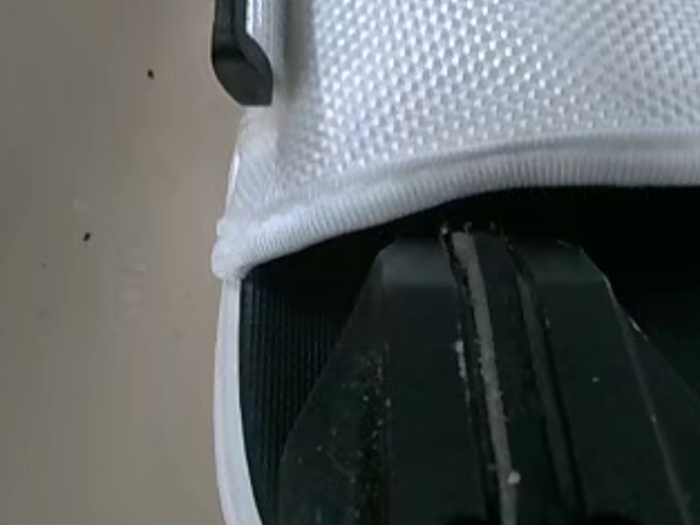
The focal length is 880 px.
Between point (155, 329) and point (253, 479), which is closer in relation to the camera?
point (253, 479)

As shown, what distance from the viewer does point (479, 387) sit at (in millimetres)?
65

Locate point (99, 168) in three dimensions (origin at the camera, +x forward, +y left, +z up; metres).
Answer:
(0.141, 0.040, 0.015)

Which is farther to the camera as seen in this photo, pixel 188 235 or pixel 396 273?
pixel 188 235

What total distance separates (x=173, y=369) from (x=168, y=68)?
0.182 feet

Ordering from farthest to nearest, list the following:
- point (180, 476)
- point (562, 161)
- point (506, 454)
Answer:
1. point (180, 476)
2. point (562, 161)
3. point (506, 454)

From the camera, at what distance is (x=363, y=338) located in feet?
0.249

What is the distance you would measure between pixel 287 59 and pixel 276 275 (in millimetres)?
25

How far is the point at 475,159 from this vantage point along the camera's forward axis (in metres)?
0.083

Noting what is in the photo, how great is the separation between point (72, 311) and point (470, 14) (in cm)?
7.4

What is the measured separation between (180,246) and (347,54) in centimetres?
5.5

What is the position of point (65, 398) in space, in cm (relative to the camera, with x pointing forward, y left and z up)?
(12.3, 3.8, -1.8)

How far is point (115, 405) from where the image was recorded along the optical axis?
0.403ft

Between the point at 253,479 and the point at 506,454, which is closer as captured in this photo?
the point at 506,454

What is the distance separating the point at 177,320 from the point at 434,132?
59 millimetres

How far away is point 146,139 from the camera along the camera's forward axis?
0.144 metres

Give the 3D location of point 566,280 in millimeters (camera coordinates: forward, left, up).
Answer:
(77, -19, -1)

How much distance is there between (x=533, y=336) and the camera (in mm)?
70

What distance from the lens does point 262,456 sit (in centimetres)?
9.7

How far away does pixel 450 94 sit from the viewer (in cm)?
8.5

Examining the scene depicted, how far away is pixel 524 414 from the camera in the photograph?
0.207ft

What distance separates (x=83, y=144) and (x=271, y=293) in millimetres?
59

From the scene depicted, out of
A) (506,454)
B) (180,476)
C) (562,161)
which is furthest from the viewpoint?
(180,476)
